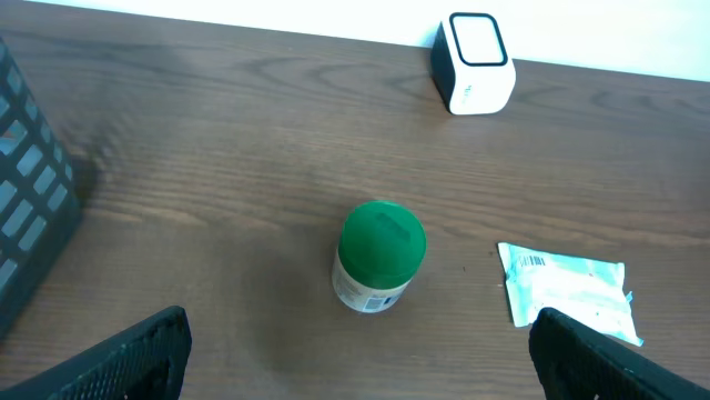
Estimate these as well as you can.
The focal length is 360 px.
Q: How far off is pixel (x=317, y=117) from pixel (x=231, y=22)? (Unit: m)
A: 0.234
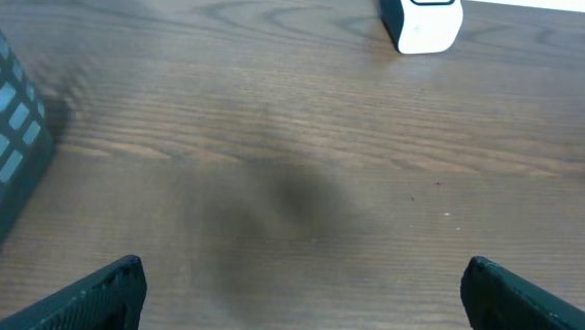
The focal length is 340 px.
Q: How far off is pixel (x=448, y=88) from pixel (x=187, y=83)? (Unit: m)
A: 0.342
